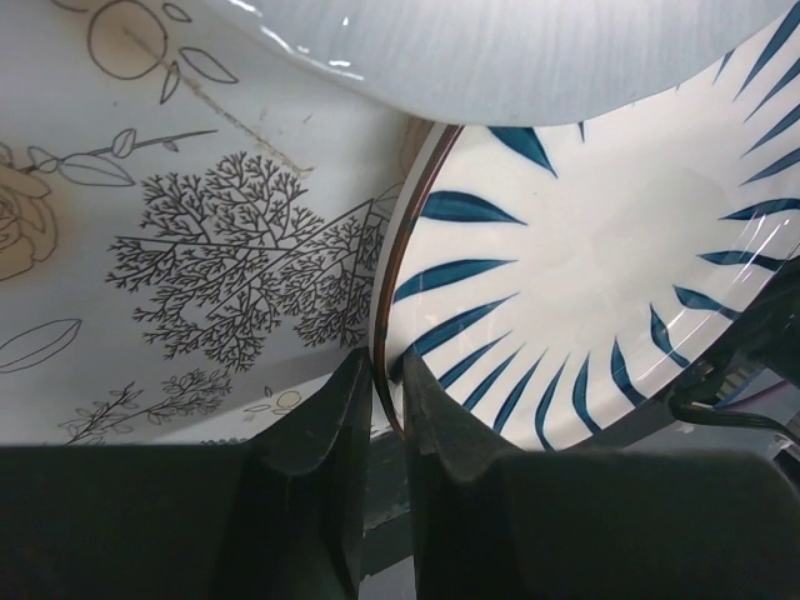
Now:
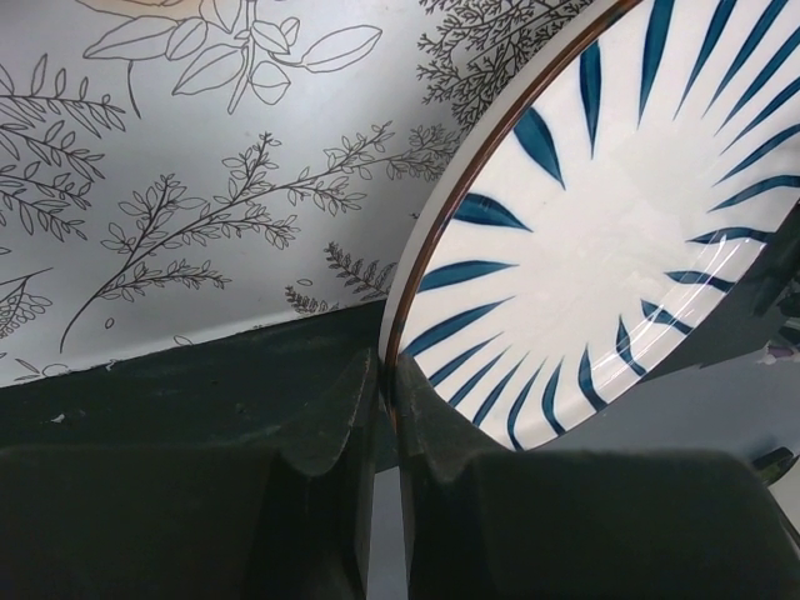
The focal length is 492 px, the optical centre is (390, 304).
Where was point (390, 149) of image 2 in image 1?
[144, 402]
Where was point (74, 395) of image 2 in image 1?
out of view
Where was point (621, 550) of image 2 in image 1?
on the gripper
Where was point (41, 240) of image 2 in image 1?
out of view
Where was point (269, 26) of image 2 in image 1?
out of view
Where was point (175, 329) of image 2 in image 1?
out of view
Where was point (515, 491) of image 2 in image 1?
on the gripper
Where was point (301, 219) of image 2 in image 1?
hidden
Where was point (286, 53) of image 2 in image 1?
out of view
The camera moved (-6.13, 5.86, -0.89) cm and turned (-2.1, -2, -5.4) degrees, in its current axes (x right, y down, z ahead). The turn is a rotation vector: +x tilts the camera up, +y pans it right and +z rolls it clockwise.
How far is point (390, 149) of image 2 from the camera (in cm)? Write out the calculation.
Same point in image 1: (144, 402)
Lens distortion: small
Corrected for the turn = (144, 402) rotated by (2.1, 2, 5.4) degrees = (159, 360)
Shift in x = 159 − 390 = -231 px
Pixels from centre = 159 − 390 = -231 px
Depth = (focal length × move right − pixels from centre × move ahead) / shift = (492 × (-6.13) − (-231) × (-0.89)) / (-231) = (-3015.96 − 205.59) / (-231) = -3221.55 / (-231) = 13.9 cm
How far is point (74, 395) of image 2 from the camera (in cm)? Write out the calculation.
Same point in image 1: out of view, so can't triangulate
Depth ≈ 15.5 cm
